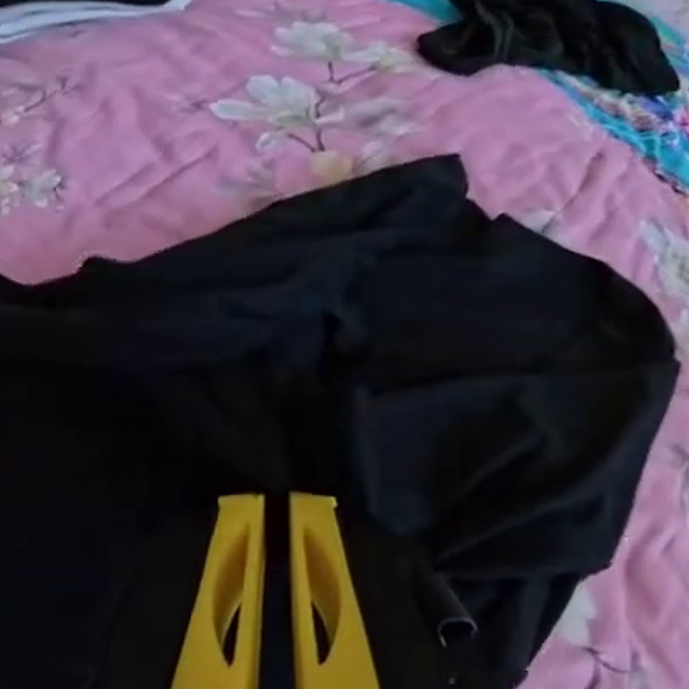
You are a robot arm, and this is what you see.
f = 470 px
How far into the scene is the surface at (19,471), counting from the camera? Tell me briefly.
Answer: Close to 19.2 centimetres.
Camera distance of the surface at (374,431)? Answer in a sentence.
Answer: That's 23.1 centimetres.
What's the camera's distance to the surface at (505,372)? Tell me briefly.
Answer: 27.9 centimetres or so.
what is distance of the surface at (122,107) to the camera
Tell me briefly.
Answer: About 34.1 centimetres.
